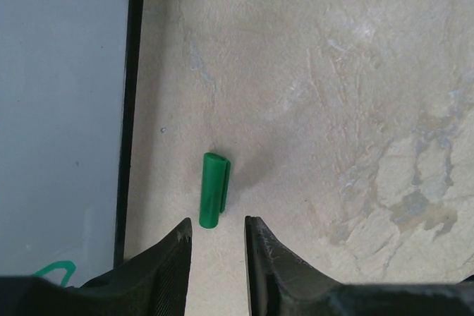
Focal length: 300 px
Operator: The whiteboard at x=30, y=54 is staying where it is; to get the green marker cap at x=216, y=163 there, must it go farther from the camera or closer to it?
Robot: closer
Operator: To place the whiteboard at x=30, y=54 at the green marker cap at x=216, y=163, would a person move it down or up in the picture?
Robot: down
Operator: Horizontal position check: is the whiteboard at x=30, y=54 right or left of the green marker cap at x=216, y=163 in the image?
Robot: left
